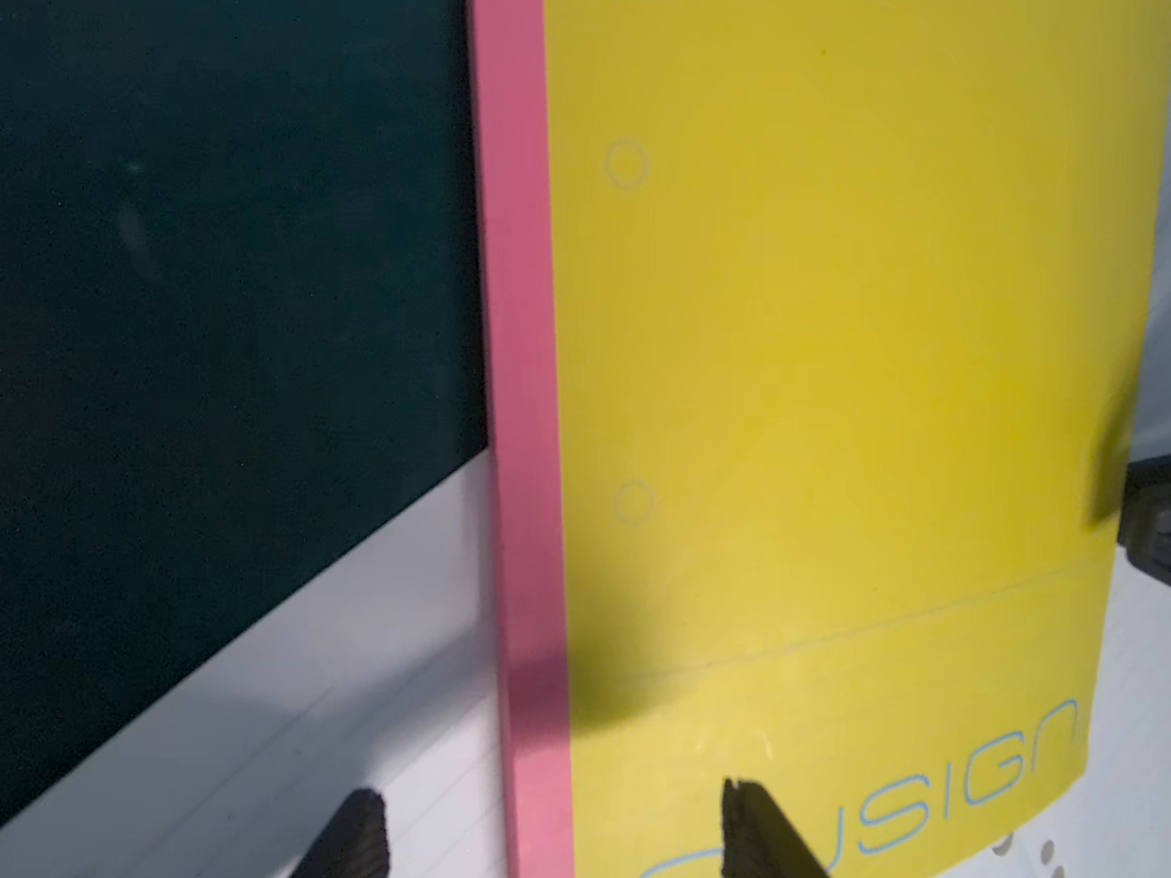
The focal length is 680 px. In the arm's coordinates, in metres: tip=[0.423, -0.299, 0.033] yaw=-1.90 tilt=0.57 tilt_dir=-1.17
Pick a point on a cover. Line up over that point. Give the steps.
Cover: at (843, 276)
Where the gripper would land: (529, 733)
Error right in the picture ≈ 0.055 m
Error up in the picture ≈ 0.065 m
Picture right, in the arm's axes = (cos(yaw), sin(yaw)) = (cos(-1.90), sin(-1.90)) = (-0.323, -0.946)
Picture up, in the arm's axes = (-sin(yaw), cos(yaw)) = (0.946, -0.323)
Move = error right * picture right + error up * picture up = 0.055 * (-0.323, -0.946) + 0.065 * (0.946, -0.323) = (0.044, -0.073) m
Target = tip + move = (0.423, -0.299) + (0.044, -0.073) = (0.467, -0.372) m
Length of the move = sqrt(0.044^2 + (-0.073)^2) = 0.085 m
Lined up to begin with (within 0.02 m)? 0.085 >= 0.02, so no
